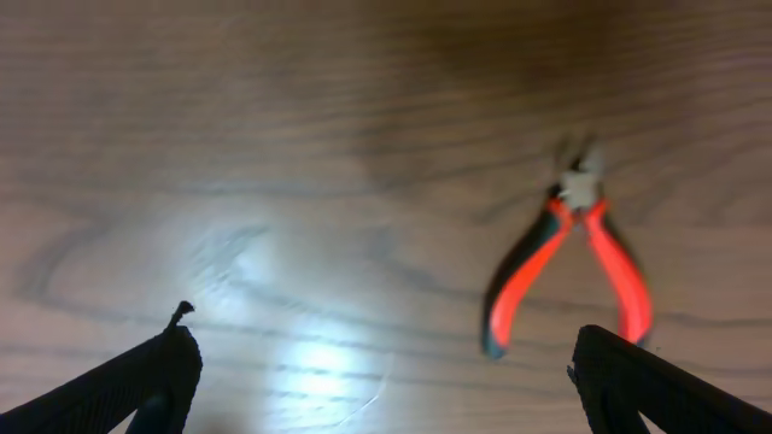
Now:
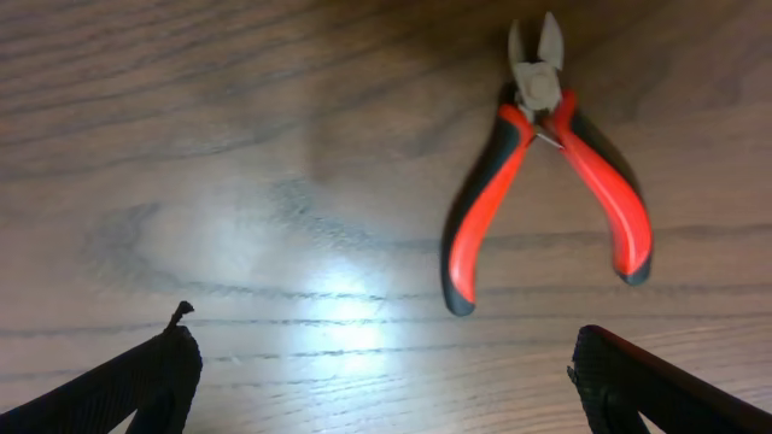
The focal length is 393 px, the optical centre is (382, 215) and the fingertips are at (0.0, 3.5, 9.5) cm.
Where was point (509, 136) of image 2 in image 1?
[551, 223]
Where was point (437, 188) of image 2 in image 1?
[488, 253]
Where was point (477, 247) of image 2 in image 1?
[517, 303]
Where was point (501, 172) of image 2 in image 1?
[543, 248]
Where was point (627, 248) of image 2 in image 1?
[633, 322]
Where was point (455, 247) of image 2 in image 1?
[498, 301]
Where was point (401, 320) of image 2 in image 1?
[436, 355]
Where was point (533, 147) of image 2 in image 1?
[569, 234]
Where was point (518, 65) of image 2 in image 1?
[565, 172]
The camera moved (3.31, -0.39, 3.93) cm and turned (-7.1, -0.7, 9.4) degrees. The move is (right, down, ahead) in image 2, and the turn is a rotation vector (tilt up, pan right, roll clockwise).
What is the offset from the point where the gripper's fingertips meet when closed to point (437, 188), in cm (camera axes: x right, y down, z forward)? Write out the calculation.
Same point in image 1: (488, 253)
Lens distortion: small
Corrected for the turn = (488, 253) rotated by (7.1, 0.7, -9.4) degrees = (494, 186)
Shift in x = 494 - 437 = 57 px
Pixels from centre = 494 - 382 = 112 px
Depth = (focal length × move right - pixels from centre × move ahead) / shift = (393 × 3.31 - 112 × 3.93) / 57 = (1300.83 - 440.16) / 57 = 860.67 / 57 = 15.1 cm
Right of the camera = (x - centre x) × depth / focal length = (437 - 382) × 15.1 / 393 = 2.1 cm
Down from the camera = (y - centre y) × depth / focal length = (188 - 215) × 15.1 / 393 = -1.0 cm
From the fingertips = (right, down, depth) - fingertips = (2.1, -1.0, 15.1) - (0.0, 3.5, 9.5) = (2.1, -4.5, 5.6) cm
Would closing now pinch that exact spot? no
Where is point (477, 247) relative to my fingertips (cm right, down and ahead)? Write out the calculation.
Same point in image 1: (517, 303)
Lens distortion: small
Corrected for the turn = (517, 303) rotated by (7.1, 0.7, -9.4) degrees = (529, 230)
Shift in x = 529 - 477 = 52 px
Pixels from centre = 529 - 382 = 147 px
Depth = (focal length × move right - pixels from centre × move ahead) / shift = (393 × 3.31 - 147 × 3.93) / 52 = (1300.83 - 577.71) / 52 = 723.12 / 52 = 13.9 cm
Right of the camera = (x - centre x) × depth / focal length = (477 - 382) × 13.9 / 393 = 3.4 cm
Down from the camera = (y - centre y) × depth / focal length = (247 - 215) × 13.9 / 393 = 1.1 cm
From the fingertips = (right, down, depth) - fingertips = (3.4, 1.1, 13.9) - (0.0, 3.5, 9.5) = (3.4, -2.4, 4.4) cm
Would closing now pinch that exact spot? no
